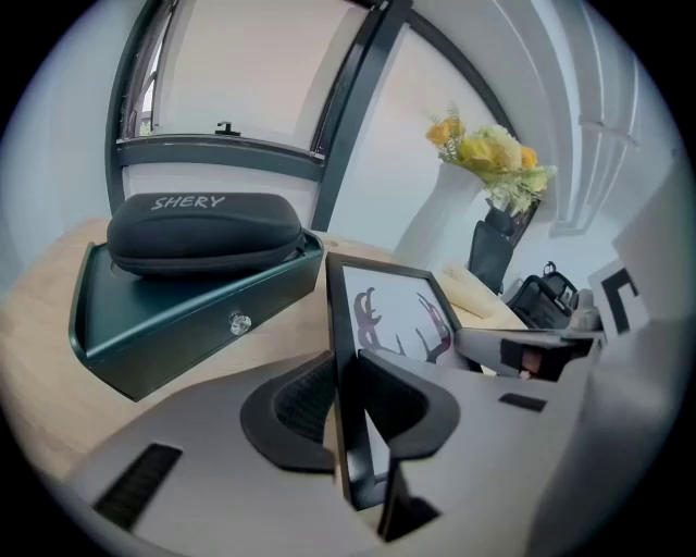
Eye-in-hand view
(1) Is pixel (234, 254) less than 5 centimeters out from the lens?
(A) No (B) Yes
Solution: A
(2) the depth at pixel (271, 371)?
(A) 3.8 centimeters (B) 14.6 centimeters (C) 7.5 centimeters
Solution: C
(3) What's the distance to pixel (234, 301) from the camera position?
(A) 8.1 centimeters (B) 11.6 centimeters (C) 16.5 centimeters
Solution: B
